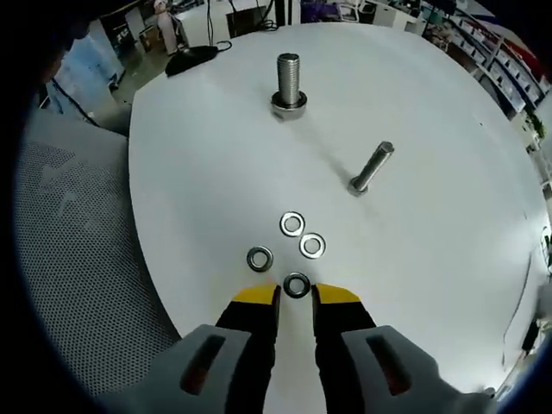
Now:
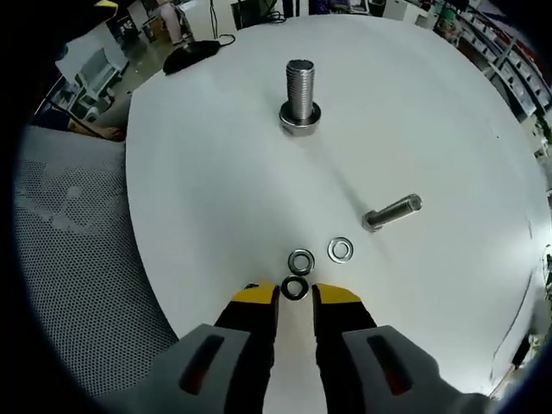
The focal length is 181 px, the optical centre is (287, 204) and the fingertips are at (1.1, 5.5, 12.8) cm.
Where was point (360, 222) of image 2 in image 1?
[346, 189]
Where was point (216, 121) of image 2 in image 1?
[215, 111]
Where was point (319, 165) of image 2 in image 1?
[307, 142]
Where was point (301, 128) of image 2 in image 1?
[290, 111]
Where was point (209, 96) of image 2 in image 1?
[208, 92]
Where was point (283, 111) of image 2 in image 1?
[274, 99]
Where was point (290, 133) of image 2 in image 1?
[280, 118]
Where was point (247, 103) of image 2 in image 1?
[243, 97]
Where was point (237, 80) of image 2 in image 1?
[234, 79]
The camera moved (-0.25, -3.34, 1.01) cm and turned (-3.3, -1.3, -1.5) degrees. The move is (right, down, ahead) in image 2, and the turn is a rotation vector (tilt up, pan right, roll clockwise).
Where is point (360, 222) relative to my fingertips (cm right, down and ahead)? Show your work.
Same point in image 1: (346, 189)
Lens distortion: small
With the camera's turn undone = (346, 189) rotated by (3.3, 1.3, 1.5) degrees = (351, 180)
Parallax in y = 180 − 222 = -42 px
Pixels from centre = 180 − 204 = -24 px
Depth = (focal length × move down − pixels from centre × move ahead) / parallax = (181 × (-3.34) − (-24) × 1.01) / (-42) = (-604.54 − (-24.24)) / (-42) = -580.3 / (-42) = 13.8 cm
Right of the camera ≈ 6.0 cm
Down from the camera ≈ 1.5 cm
Offset = (right, down, depth) − fingertips = (6.0, 1.5, 13.8) − (1.1, 5.5, 12.8) = (4.9, -4.0, 1.0) cm
Would closing now pinch that exact spot? no
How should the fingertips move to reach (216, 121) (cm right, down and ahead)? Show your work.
Same point in image 1: (215, 111)
Lens distortion: too large to triangulate
Estimated depth ≈ 16.5 cm
Right of the camera ≈ -7.5 cm
Down from the camera ≈ -8.8 cm
Offset = (right, down, depth) − fingertips = (-7.5, -8.8, 16.5) − (1.1, 5.5, 12.8) = (-8.6, -14.3, 3.7) cm
Would closing now pinch that exact spot? no
